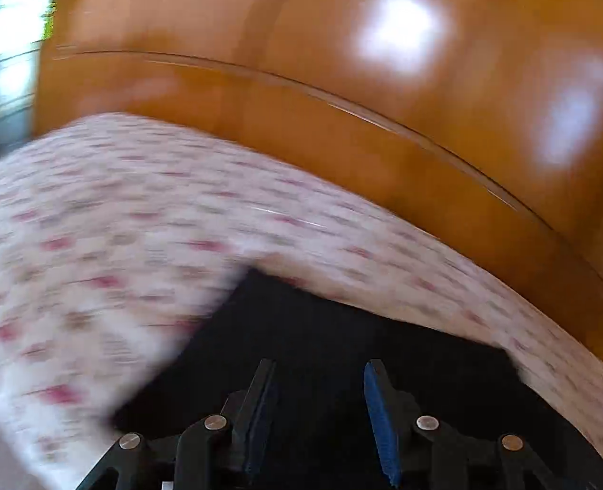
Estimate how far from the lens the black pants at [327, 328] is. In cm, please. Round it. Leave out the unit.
26
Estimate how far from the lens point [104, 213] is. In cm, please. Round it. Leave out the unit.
29
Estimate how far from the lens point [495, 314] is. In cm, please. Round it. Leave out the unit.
38
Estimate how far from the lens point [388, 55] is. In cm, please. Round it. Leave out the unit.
42
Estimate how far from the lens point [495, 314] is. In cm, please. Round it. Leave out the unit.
38
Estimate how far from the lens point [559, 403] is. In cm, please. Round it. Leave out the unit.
27
